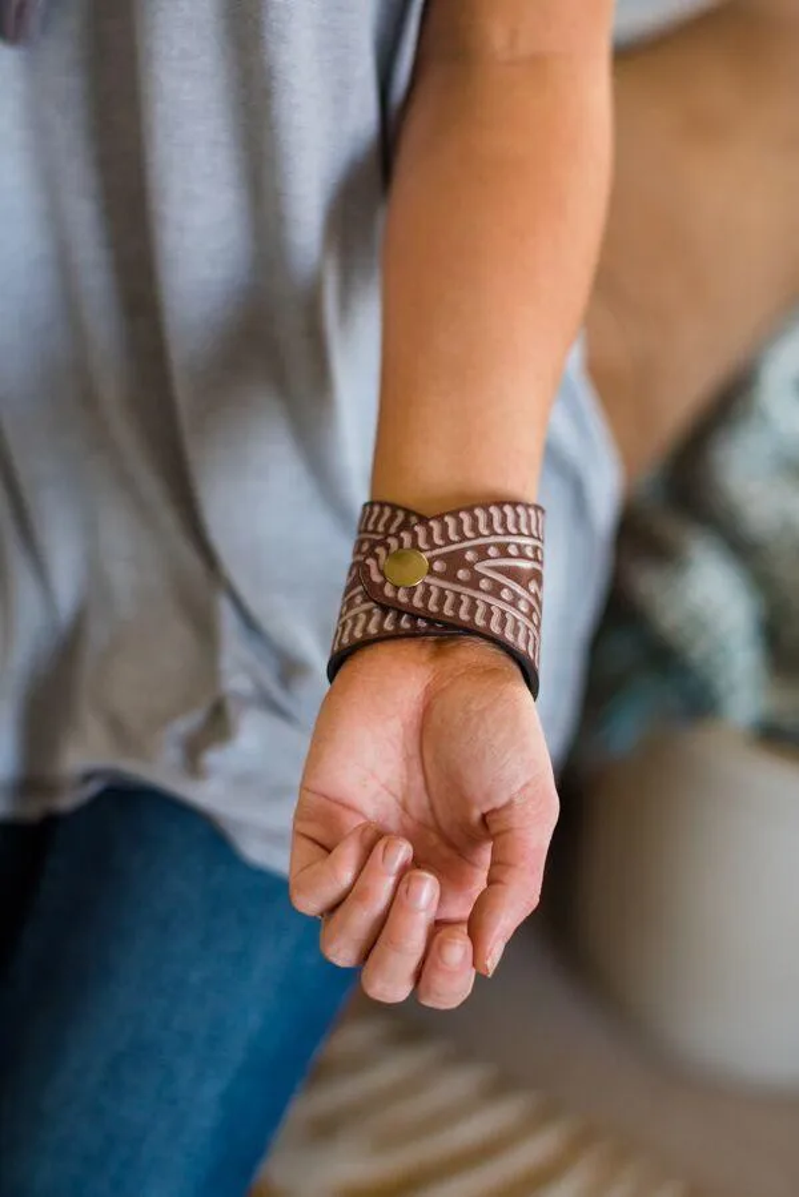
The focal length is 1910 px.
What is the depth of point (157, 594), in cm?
76.1
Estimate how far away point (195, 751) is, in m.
0.738
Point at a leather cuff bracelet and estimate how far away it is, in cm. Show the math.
Position in the image: (445, 581)
Endpoints: (346, 589), (541, 573)
Span in pixels = √((541 - 346)² + (589 - 573)²) = 196 px
Real span ≈ 6.2 cm
Depth = focal length · real span / span in pixels = 1910 · 6.2 / 196 = 60.4 cm
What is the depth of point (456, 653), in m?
0.601
